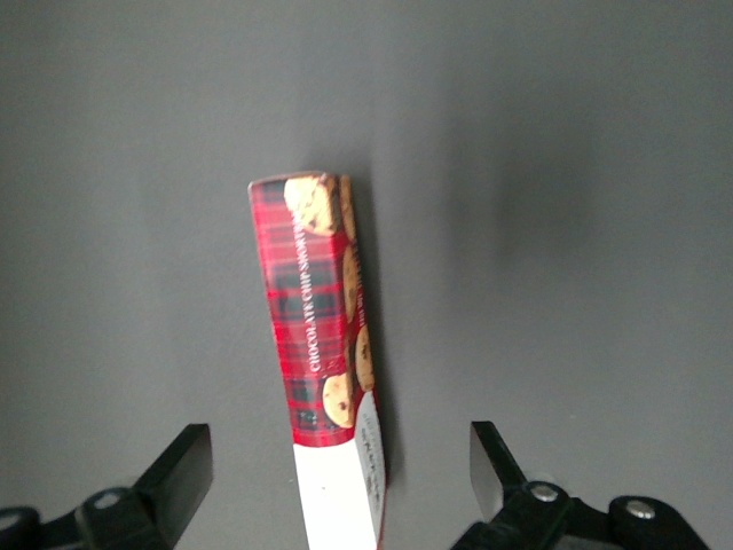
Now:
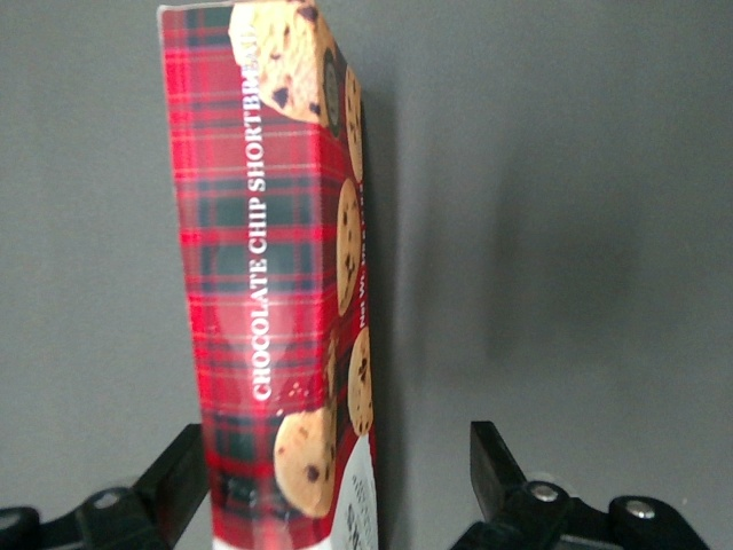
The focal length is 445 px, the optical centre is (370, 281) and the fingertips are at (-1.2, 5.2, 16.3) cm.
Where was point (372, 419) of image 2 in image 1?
[374, 381]
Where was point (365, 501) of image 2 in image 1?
[372, 429]
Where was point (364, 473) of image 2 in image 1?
[371, 414]
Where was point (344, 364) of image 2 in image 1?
[353, 350]
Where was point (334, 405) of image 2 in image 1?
[350, 372]
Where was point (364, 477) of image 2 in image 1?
[371, 416]
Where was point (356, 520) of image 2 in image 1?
[368, 437]
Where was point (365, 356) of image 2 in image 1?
[365, 343]
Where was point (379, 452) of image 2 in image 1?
[380, 401]
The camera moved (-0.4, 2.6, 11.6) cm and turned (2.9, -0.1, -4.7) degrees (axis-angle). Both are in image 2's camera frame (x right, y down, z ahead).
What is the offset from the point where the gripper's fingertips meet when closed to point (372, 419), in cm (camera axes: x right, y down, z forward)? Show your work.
In image 1: (374, 381)
Lens distortion: small
With the camera's turn undone = (374, 381) rotated by (-2.9, 0.1, 4.7) degrees = (366, 405)
Parallax in y = 405 - 419 = -14 px
Pixels from centre = 405 - 281 = 124 px
Depth = (focal length * move down - pixels from centre * move ahead) / parallax = (445 * 2.6 - 124 * 11.6) / (-14) = (1157 - 1438.4) / (-14) = -281.4 / (-14) = 20.1 cm
Right of the camera = (x - centre x) * depth / focal length = (372 - 370) * 20.1 / 445 = 0.1 cm
Down from the camera = (y - centre y) * depth / focal length = (419 - 281) * 20.1 / 445 = 6.2 cm
Offset = (right, down, depth) - fingertips = (0.1, 6.2, 20.1) - (-1.2, 5.2, 16.3) = (1.3, 1.0, 3.8) cm
Between the fingers? no
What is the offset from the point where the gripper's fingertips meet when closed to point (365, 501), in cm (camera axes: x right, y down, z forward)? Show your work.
In image 1: (372, 429)
Lens distortion: small
With the camera's turn undone = (372, 429) rotated by (-2.9, 0.1, 4.7) degrees = (360, 454)
Parallax in y = 454 - 501 = -47 px
Pixels from centre = 454 - 281 = 173 px
Depth = (focal length * move down - pixels from centre * move ahead) / parallax = (445 * 2.6 - 173 * 11.6) / (-47) = (1157 - 2006.8) / (-47) = -849.8 / (-47) = 18.1 cm
Right of the camera = (x - centre x) * depth / focal length = (365 - 370) * 18.1 / 445 = -0.2 cm
Down from the camera = (y - centre y) * depth / focal length = (501 - 281) * 18.1 / 445 = 8.9 cm
Offset = (right, down, depth) - fingertips = (-0.2, 8.9, 18.1) - (-1.2, 5.2, 16.3) = (1.0, 3.7, 1.8) cm
Between the fingers? no
